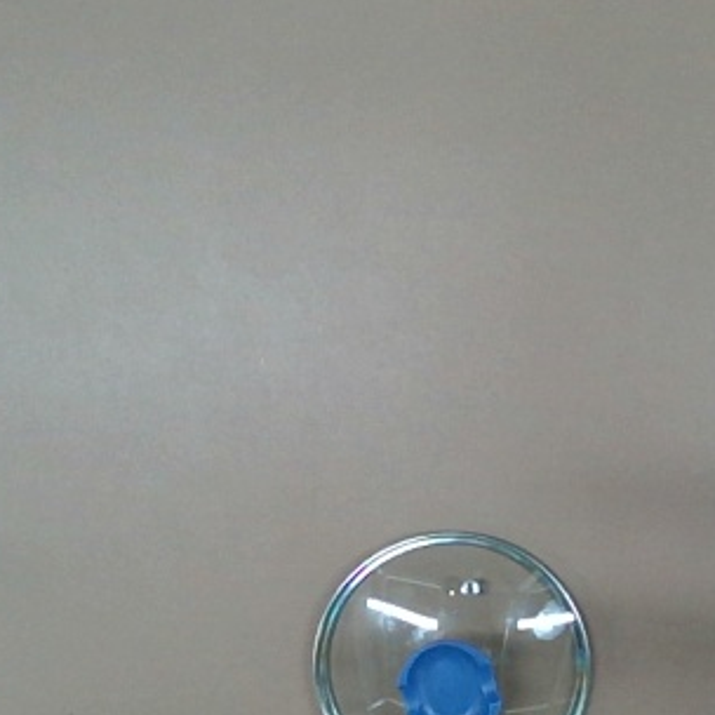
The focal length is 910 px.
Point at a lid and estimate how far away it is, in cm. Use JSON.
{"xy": [450, 664], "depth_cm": 52.4}
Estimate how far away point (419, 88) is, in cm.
54.3
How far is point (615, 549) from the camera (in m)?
0.57
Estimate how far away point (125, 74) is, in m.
0.54
